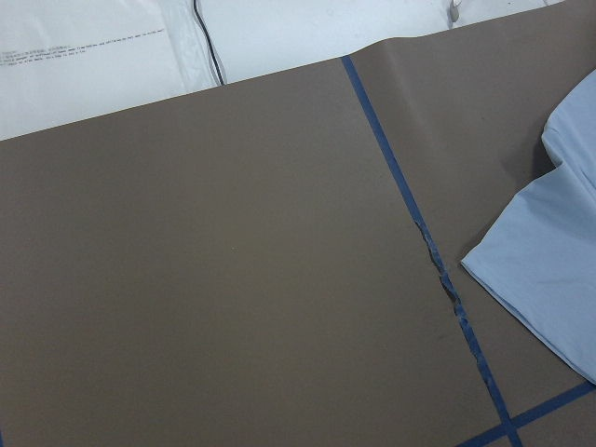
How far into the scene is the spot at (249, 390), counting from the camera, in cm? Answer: 36.9
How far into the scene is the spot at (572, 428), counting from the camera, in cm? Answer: 39.3
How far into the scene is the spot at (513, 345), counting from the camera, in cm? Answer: 40.8
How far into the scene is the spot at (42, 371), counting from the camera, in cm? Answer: 35.3
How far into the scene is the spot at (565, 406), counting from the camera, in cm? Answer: 39.8
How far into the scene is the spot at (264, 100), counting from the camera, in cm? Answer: 44.6
